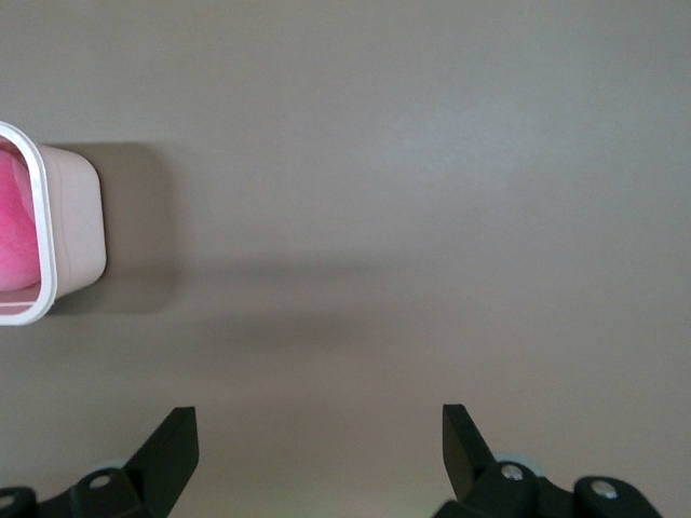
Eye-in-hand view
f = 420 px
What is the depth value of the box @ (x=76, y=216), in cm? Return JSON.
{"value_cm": 53.4}
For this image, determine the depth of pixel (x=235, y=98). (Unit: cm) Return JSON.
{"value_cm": 56.8}
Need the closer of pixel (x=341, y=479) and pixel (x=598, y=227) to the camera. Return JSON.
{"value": "pixel (x=598, y=227)"}
